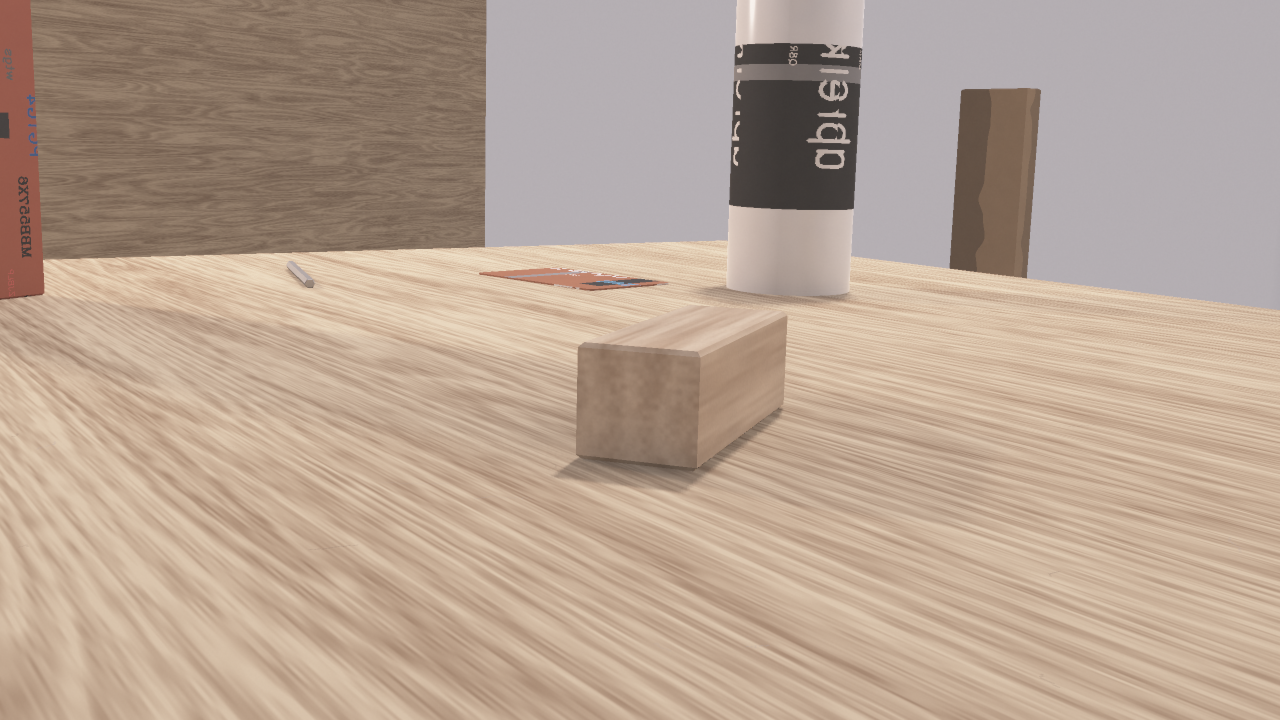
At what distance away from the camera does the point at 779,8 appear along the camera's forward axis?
0.596m

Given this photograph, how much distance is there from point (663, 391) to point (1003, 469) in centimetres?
7.9

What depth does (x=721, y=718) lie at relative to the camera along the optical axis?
6.43 inches

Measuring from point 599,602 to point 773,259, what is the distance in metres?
0.425

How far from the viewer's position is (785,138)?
603mm

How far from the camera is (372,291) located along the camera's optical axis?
0.588 metres

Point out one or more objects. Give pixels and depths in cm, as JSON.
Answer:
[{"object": "block", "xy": [679, 385], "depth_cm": 28.1}]

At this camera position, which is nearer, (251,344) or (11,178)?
(251,344)

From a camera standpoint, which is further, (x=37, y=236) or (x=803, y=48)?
(x=803, y=48)

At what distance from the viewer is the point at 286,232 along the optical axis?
4.656 meters

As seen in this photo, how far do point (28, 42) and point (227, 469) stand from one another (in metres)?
0.333

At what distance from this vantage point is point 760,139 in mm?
609

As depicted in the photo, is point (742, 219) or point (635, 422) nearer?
point (635, 422)

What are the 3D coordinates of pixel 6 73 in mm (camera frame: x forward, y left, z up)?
(519, 250, 113)

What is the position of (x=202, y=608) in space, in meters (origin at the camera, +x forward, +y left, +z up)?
(0.196, 0.065, -0.037)

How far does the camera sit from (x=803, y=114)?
0.601m

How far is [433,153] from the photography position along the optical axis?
541.5cm

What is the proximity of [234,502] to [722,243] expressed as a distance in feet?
2.247
